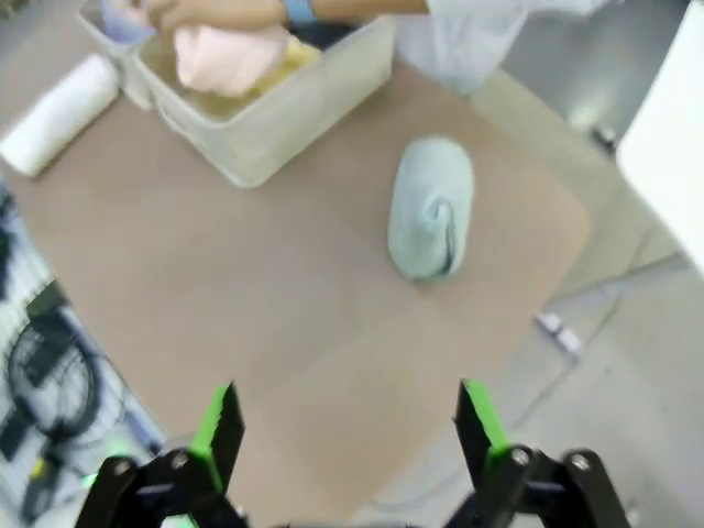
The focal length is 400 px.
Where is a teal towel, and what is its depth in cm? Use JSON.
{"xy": [431, 167], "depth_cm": 40.8}
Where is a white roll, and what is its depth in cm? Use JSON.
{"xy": [67, 109], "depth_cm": 45.5}
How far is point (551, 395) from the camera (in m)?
1.313
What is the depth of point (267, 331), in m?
0.449
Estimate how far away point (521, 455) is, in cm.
9.1
